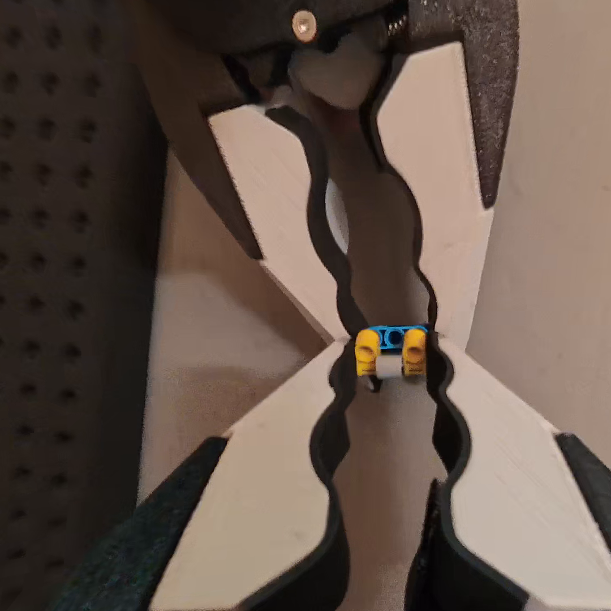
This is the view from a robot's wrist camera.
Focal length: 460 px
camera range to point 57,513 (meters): 0.241
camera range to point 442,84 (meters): 0.121
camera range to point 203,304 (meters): 0.249
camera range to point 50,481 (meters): 0.245
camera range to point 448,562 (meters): 0.062
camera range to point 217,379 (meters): 0.240
